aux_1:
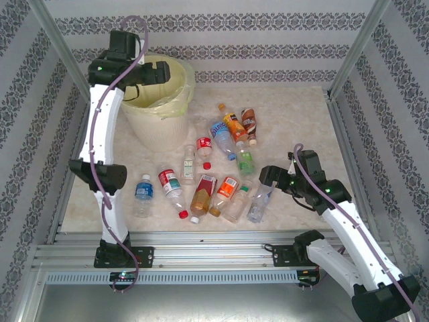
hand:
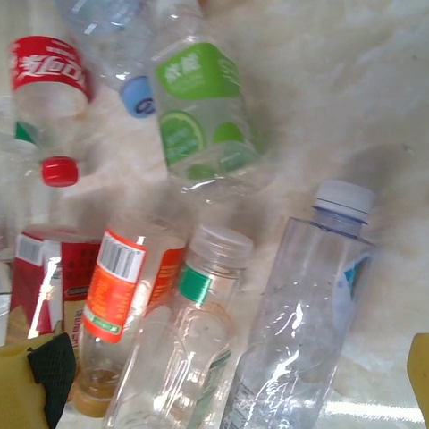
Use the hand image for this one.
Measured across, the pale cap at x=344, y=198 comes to 2 cm.
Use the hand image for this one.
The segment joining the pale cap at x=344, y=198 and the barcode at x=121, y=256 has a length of 15 cm.
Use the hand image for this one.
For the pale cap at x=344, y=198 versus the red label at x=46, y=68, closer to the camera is the pale cap.
